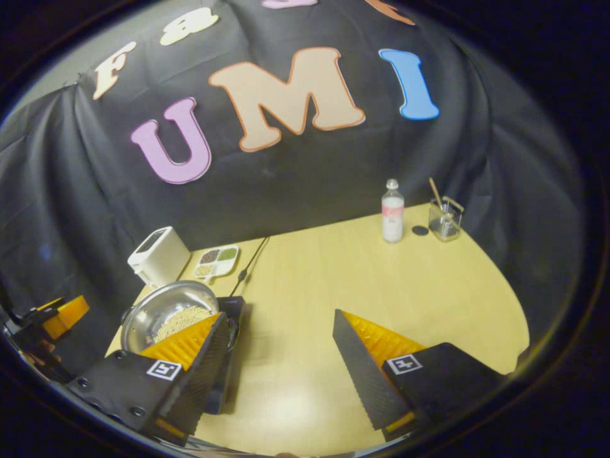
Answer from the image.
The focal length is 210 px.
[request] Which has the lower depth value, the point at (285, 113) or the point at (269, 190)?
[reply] The point at (285, 113), it seems.
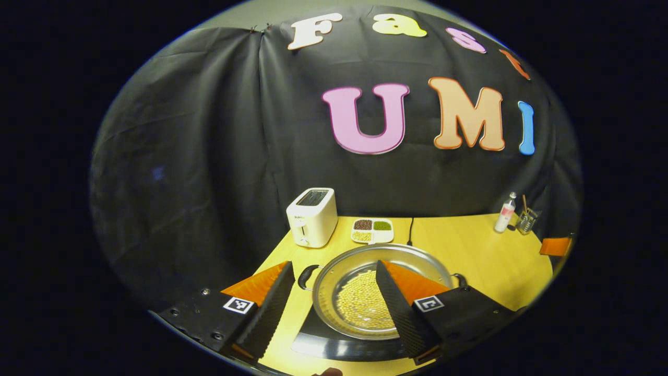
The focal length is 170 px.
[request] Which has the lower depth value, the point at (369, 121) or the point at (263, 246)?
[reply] The point at (369, 121), it seems.
